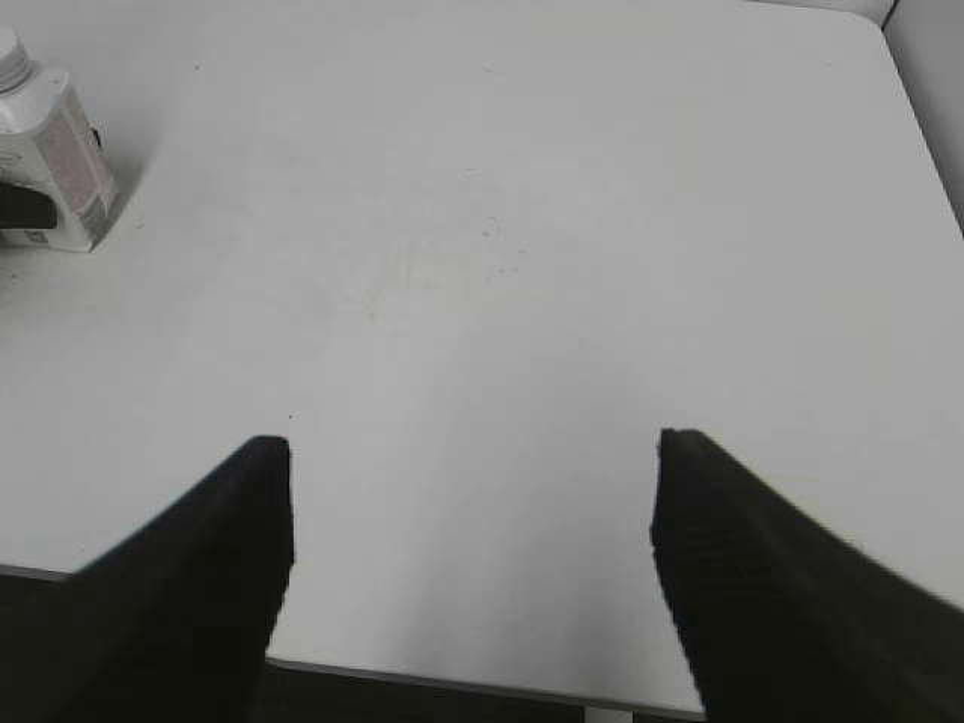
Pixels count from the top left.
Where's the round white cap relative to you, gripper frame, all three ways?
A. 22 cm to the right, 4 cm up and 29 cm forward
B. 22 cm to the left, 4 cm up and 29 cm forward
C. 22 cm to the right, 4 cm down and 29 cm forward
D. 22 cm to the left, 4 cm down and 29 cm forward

B

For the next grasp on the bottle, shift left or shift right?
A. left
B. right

A

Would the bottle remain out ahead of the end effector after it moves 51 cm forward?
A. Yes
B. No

B

